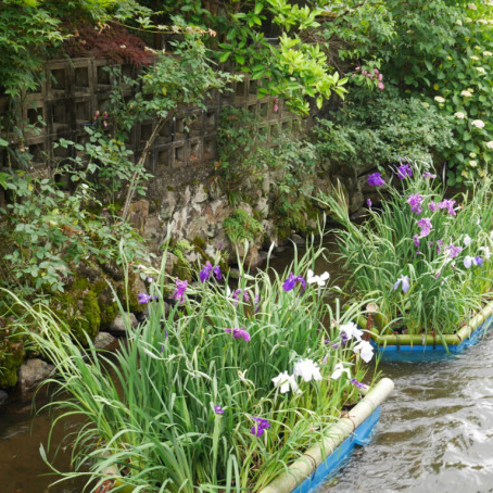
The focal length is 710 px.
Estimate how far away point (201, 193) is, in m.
5.801
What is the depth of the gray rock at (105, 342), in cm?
474.2
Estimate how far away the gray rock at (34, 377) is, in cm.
421.9
